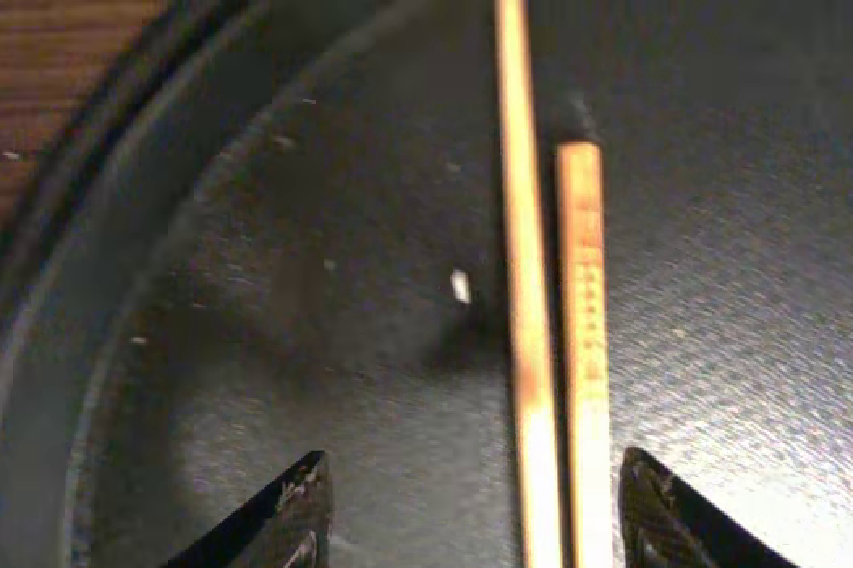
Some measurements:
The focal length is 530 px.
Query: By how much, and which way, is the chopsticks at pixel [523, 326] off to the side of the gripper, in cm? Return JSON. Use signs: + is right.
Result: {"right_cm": 1.0}
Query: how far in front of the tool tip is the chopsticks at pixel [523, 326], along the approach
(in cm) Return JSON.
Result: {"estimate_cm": 2.9}
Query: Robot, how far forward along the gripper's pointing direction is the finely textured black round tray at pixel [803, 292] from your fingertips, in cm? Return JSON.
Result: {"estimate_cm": 3.9}
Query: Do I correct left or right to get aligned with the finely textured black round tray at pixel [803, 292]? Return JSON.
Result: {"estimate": "right"}
